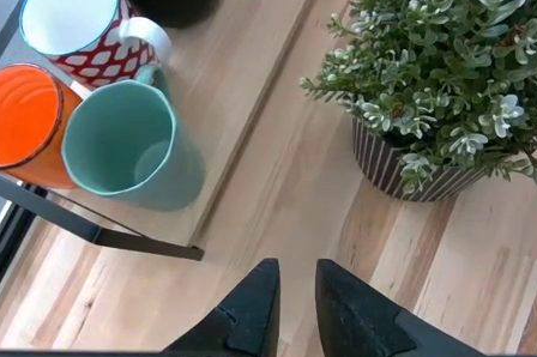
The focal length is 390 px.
- the orange mug at <14, 125> alignment move from the gripper axis (meters): 0.213 to the left, 0.014 up
